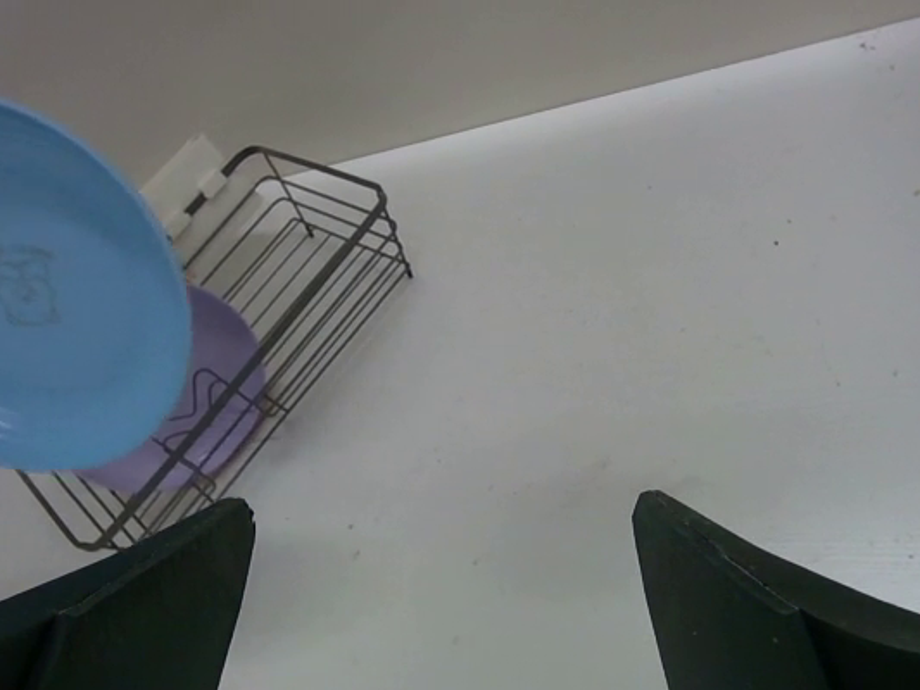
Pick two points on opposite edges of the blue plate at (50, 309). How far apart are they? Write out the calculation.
Real size ≈ 18.5 cm
Edge pixels: (50, 125), (50, 468)
Size in the image = 468 - 125 = 343 px
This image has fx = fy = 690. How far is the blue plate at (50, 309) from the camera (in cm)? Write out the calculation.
Depth = focal length × real size / size in the image = 690 × 18.5 / 343 = 37.2 cm
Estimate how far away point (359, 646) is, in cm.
53.0
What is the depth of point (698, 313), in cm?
55.7
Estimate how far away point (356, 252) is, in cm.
74.9
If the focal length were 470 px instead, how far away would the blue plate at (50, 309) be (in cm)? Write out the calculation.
Depth = focal length × real size / size in the image = 470 × 18.5 / 343 = 25.3 cm
